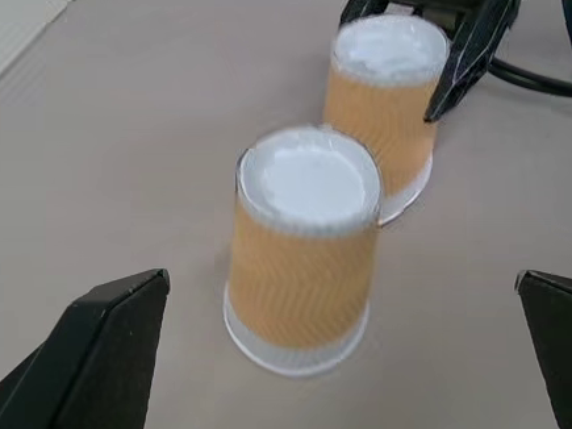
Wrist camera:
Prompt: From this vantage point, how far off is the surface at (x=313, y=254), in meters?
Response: 0.187

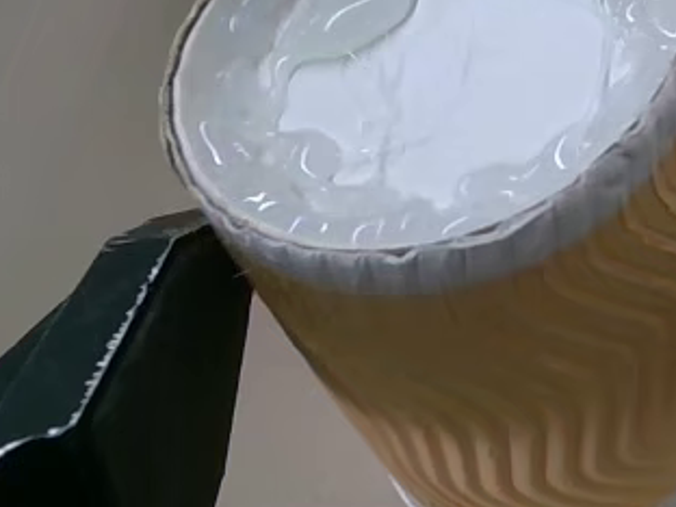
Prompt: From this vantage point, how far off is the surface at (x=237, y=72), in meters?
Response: 0.082

